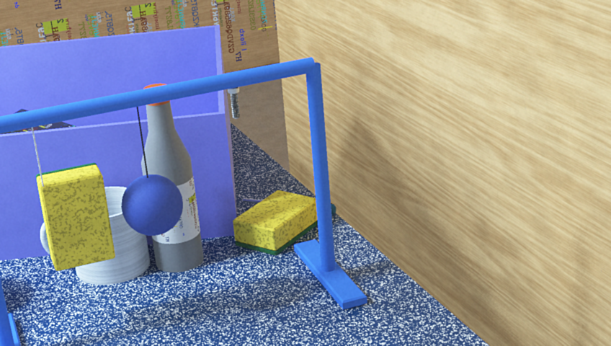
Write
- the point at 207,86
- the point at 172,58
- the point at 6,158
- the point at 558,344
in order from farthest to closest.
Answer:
1. the point at 172,58
2. the point at 558,344
3. the point at 6,158
4. the point at 207,86

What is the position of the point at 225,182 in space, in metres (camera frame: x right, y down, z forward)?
(-0.102, 0.012, 1.421)

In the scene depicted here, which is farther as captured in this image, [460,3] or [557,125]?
[460,3]

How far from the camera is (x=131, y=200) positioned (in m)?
1.189

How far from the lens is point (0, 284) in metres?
1.180

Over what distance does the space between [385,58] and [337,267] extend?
23.96 inches

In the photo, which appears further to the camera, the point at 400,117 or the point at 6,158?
the point at 400,117

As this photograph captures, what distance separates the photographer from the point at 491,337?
1.728 metres

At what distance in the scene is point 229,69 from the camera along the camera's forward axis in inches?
186.58

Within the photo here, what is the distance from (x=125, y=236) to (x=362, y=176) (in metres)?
0.783

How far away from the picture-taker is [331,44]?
80.24 inches

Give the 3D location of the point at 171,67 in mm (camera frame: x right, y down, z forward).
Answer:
(-213, -167, 1762)

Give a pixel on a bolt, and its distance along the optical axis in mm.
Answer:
(234, 101), 1207 mm

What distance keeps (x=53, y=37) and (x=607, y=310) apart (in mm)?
3350

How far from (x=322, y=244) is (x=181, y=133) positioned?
0.236 meters

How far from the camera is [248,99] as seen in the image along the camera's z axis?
4409mm

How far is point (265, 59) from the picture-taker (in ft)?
15.717

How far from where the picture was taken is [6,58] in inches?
68.21
